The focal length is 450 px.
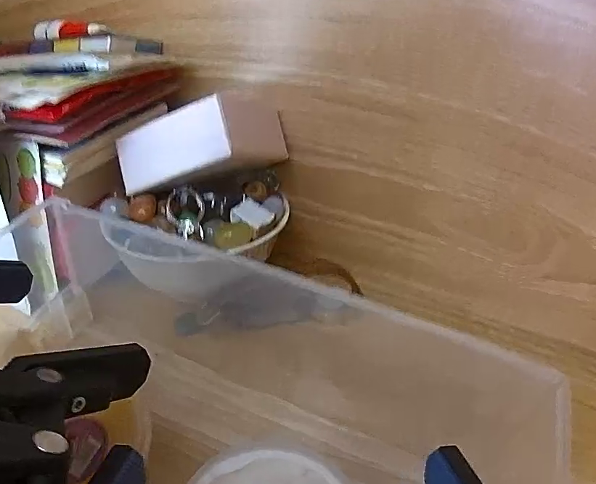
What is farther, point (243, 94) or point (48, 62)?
point (243, 94)

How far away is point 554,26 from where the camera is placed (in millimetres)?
191

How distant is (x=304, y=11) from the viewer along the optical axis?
23.9 centimetres

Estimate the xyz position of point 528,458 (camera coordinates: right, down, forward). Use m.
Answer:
(0.087, 0.074, 0.135)

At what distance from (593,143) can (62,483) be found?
0.28 meters

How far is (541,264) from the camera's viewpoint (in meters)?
0.25

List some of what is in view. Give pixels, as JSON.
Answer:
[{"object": "clear plastic bin", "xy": [435, 358]}]

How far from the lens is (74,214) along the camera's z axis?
0.21 metres

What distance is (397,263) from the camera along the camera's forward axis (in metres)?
0.29

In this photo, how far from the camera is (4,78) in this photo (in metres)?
0.21

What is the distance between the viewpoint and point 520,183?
239 mm

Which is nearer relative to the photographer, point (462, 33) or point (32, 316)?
point (462, 33)

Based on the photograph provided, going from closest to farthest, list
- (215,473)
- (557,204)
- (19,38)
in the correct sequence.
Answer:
(215,473), (557,204), (19,38)

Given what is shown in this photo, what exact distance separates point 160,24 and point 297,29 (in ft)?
0.31

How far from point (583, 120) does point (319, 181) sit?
0.545 feet

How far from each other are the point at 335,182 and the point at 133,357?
0.601 ft

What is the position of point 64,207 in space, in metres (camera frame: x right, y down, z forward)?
(-0.119, -0.022, 0.210)

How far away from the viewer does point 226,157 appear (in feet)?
0.71
